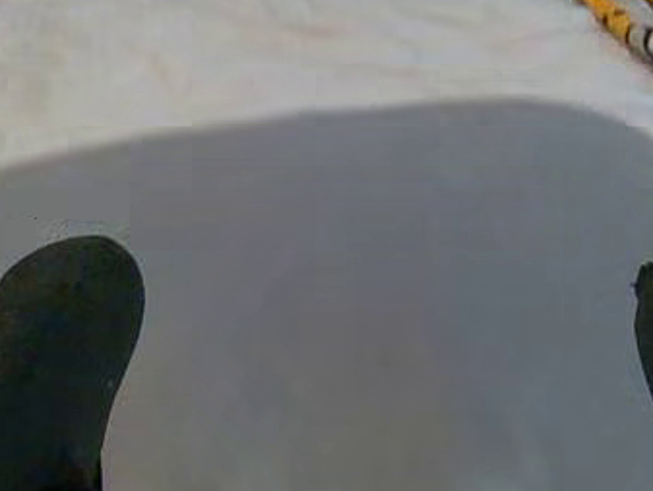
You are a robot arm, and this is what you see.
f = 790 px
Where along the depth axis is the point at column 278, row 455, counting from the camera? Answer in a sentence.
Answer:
The camera's distance to the point at column 278, row 455 comes out to 19.2 centimeters.
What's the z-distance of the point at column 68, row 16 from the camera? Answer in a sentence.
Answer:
The distance from the camera to the point at column 68, row 16 is 78.4 centimeters.
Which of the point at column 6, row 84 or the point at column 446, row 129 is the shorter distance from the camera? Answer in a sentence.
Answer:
Between the point at column 6, row 84 and the point at column 446, row 129, the one more in the foreground is the point at column 446, row 129.
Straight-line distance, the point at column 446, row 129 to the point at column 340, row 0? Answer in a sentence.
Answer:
The 3D distance between the point at column 446, row 129 and the point at column 340, row 0 comes to 51.0 centimeters.
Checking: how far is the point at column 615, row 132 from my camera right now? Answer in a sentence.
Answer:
Measured from the camera, the point at column 615, row 132 is 29.1 centimeters away.
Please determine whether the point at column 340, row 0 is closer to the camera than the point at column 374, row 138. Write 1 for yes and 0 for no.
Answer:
0
